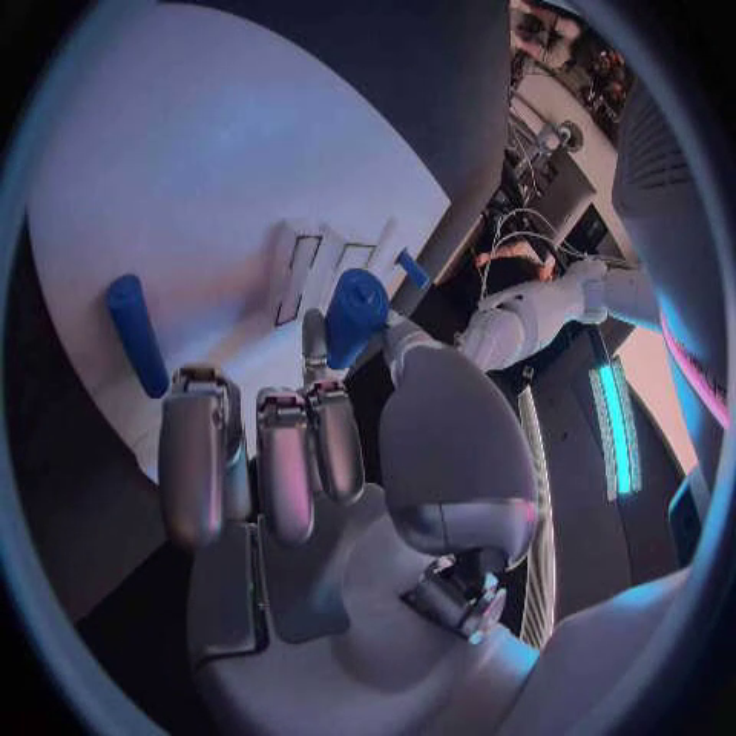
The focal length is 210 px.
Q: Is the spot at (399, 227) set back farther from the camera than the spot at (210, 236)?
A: yes
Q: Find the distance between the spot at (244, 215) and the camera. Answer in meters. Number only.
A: 0.076
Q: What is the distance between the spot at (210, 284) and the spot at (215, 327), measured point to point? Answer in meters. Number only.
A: 0.025
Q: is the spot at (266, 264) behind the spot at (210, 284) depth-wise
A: yes
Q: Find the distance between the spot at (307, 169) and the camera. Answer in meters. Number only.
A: 0.084
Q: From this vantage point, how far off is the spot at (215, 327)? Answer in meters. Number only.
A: 0.100
